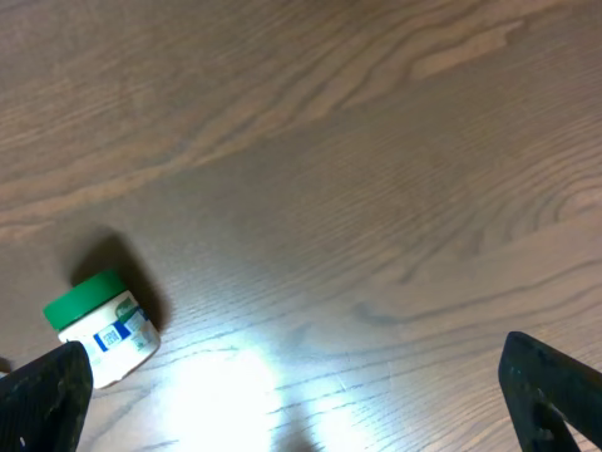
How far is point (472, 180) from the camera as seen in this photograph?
1.318ft

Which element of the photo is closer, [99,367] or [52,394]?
[52,394]

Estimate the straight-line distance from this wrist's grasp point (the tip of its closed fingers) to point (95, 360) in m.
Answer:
0.277

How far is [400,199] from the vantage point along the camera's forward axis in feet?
1.305

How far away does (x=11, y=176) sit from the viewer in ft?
1.216

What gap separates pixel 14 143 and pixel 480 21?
457mm

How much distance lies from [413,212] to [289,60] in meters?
0.187

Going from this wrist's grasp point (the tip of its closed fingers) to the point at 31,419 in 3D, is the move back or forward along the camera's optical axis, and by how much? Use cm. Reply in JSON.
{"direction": "back", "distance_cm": 2.2}

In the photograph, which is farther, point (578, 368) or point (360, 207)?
point (360, 207)

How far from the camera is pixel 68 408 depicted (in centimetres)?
8.4

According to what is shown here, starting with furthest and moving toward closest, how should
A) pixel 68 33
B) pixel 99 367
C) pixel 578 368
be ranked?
pixel 68 33, pixel 99 367, pixel 578 368

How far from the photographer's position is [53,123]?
370 mm

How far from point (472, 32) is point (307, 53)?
16.0 centimetres

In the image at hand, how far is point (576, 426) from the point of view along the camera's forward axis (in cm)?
7.3

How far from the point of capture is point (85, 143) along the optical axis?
0.373 m

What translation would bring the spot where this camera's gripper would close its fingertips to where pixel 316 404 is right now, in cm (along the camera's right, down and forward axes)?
(1.9, 14.4, 31.2)

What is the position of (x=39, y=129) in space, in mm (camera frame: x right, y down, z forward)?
(-245, -90, 369)

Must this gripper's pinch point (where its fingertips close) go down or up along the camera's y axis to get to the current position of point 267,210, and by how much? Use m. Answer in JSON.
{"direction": "up", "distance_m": 0.050}

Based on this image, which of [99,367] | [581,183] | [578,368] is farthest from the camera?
[581,183]

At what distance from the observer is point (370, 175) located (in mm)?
394

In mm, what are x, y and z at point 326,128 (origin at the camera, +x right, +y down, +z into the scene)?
(24, -93, 388)

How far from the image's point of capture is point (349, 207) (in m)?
0.395

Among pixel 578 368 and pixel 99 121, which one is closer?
pixel 578 368

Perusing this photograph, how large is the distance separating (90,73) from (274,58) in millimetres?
171

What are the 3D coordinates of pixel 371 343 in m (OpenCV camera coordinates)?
(0.070, 0.116, 0.406)

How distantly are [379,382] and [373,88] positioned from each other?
28.8 cm

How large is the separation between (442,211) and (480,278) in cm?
7.8
